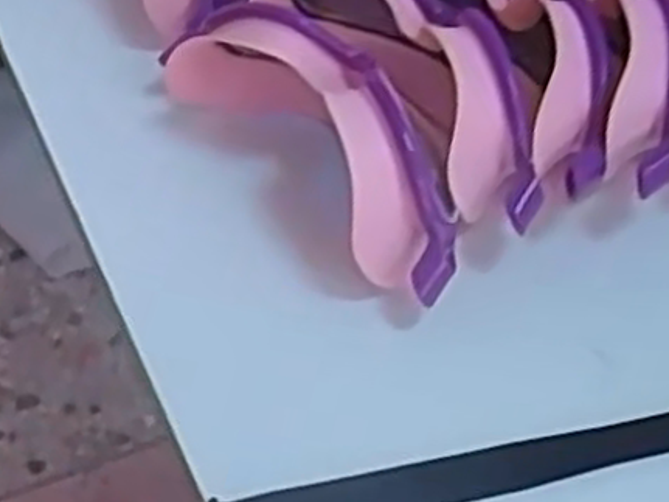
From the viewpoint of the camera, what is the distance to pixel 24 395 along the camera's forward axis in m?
1.240

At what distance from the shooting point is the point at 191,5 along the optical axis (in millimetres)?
480

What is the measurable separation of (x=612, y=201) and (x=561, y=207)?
0.067 feet

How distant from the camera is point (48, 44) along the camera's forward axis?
51.2cm

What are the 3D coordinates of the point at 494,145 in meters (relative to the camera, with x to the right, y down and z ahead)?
(0.054, -0.036, 0.407)

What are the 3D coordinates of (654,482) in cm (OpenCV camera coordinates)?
(9.5, 6.9, 35.8)

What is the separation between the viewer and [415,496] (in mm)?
353

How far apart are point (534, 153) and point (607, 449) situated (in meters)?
0.100

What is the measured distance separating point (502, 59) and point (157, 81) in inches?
5.66

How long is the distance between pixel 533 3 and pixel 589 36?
27mm

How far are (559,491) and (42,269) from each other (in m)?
1.072

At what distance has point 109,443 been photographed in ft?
3.949

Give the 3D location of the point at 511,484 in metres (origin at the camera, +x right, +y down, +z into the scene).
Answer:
(0.053, 0.070, 0.358)

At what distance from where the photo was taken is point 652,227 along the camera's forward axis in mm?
424

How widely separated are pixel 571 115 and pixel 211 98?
0.471 feet

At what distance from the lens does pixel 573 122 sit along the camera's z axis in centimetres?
40.5

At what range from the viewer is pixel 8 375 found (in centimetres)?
126.3

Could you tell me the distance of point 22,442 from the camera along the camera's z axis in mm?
1211
